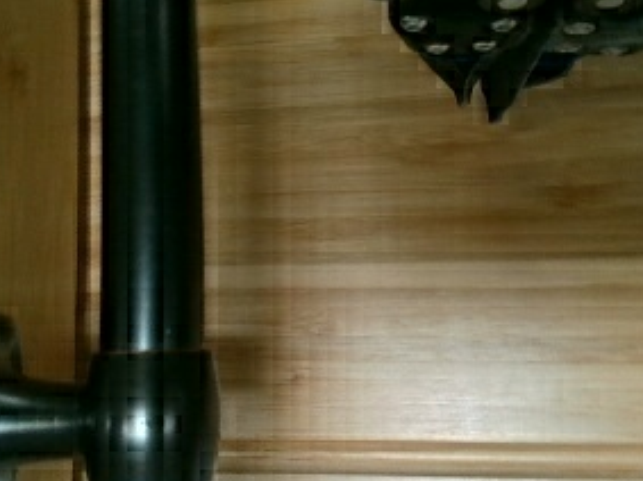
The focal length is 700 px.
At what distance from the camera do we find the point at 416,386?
0.691ft

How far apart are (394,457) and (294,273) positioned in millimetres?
63

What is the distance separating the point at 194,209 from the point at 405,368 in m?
0.088

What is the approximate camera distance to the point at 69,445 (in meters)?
0.149

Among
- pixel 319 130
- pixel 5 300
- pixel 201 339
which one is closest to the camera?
pixel 201 339

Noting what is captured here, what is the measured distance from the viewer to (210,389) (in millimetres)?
153

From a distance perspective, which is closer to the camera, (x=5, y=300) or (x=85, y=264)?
(x=5, y=300)

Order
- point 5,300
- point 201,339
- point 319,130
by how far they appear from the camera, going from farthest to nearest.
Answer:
point 319,130
point 5,300
point 201,339

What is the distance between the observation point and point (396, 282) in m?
0.215

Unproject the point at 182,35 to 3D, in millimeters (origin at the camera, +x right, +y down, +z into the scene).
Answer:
(-32, -48, 164)

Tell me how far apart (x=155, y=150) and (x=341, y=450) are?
10.9 cm

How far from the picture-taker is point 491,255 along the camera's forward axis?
0.211m

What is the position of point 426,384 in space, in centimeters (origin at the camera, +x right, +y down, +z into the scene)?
(3.1, 4.3, 21.0)

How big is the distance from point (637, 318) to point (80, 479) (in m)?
0.174

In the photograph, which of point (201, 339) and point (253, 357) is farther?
point (253, 357)

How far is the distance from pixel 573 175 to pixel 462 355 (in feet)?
0.209

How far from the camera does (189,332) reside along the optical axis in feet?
0.501

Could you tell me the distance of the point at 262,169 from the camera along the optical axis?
0.745ft

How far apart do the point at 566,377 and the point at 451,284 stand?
4.3 cm

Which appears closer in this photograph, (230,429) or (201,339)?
(201,339)

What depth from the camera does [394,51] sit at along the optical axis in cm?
22.4

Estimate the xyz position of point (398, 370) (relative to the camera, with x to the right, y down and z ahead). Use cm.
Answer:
(2.3, 4.0, 21.2)

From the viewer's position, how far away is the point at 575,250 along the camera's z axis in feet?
0.677
